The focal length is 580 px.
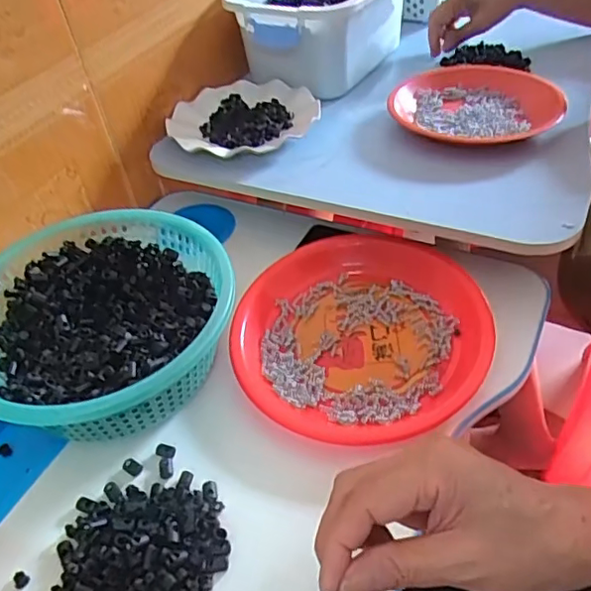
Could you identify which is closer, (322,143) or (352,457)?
(352,457)

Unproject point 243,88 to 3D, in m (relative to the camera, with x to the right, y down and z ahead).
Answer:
(-0.072, -0.287, 0.798)

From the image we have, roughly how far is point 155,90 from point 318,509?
554 mm

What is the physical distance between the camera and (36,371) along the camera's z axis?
510mm

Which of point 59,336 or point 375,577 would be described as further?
point 59,336

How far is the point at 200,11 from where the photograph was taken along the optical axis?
2.713ft

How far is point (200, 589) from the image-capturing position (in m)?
0.397

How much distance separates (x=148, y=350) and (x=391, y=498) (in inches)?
10.83

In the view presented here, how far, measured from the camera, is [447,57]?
0.870m

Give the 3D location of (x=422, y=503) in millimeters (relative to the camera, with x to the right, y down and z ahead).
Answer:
(55, 90, 250)

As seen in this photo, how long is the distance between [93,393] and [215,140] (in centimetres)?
38.7

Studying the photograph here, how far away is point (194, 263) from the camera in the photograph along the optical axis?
57.0 centimetres

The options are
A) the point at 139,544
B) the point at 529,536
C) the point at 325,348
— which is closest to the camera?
the point at 529,536

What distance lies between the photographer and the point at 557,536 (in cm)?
24.8

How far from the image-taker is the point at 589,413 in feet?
3.083

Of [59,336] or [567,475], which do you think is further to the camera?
[567,475]

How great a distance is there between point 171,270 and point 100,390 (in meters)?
0.167

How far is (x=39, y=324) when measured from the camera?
54.7 cm

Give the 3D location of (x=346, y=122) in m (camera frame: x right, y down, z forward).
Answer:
(0.064, -0.216, 0.717)

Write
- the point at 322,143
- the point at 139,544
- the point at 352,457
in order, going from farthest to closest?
the point at 322,143, the point at 352,457, the point at 139,544

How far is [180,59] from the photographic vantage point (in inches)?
32.29

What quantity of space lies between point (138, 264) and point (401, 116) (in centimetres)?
37.0

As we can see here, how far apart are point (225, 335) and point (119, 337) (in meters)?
0.094
